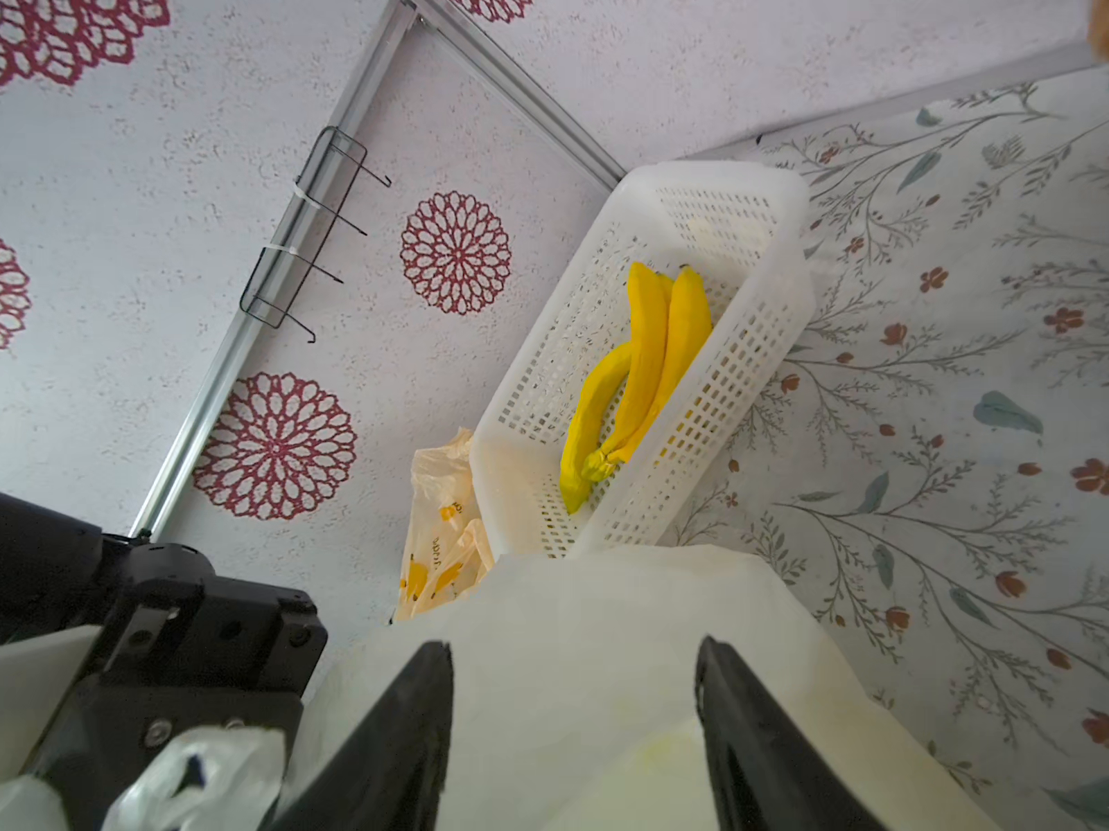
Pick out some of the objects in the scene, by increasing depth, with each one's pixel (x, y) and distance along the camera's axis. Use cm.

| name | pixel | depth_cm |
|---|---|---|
| white plastic basket | [741, 226] | 37.9 |
| yellow banana | [690, 318] | 39.6 |
| yellow banana | [649, 298] | 43.9 |
| yellow banana | [599, 387] | 51.6 |
| black wire hook rack | [269, 293] | 60.0 |

